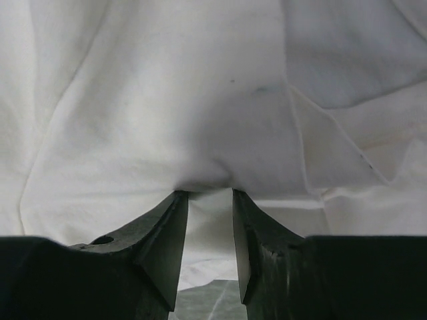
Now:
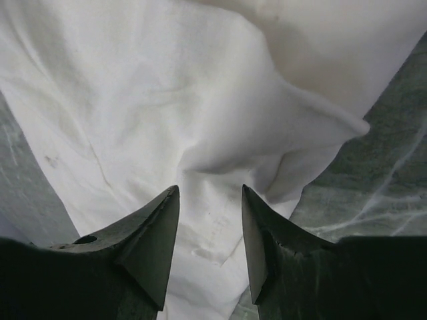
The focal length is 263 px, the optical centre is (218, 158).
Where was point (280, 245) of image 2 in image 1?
on the gripper
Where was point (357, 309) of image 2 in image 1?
on the gripper
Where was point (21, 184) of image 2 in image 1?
out of view
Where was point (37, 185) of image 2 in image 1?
out of view
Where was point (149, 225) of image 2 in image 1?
on the gripper
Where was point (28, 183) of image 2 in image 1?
out of view
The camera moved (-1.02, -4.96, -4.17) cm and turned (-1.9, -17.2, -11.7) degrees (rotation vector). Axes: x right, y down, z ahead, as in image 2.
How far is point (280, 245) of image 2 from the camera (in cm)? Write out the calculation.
Match in image 1: it moves with the camera, so can't triangulate
Estimated depth ≈ 6.7 cm
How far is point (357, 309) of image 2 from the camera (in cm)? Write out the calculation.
Match in image 1: it moves with the camera, so can't triangulate
Estimated depth ≈ 3.1 cm
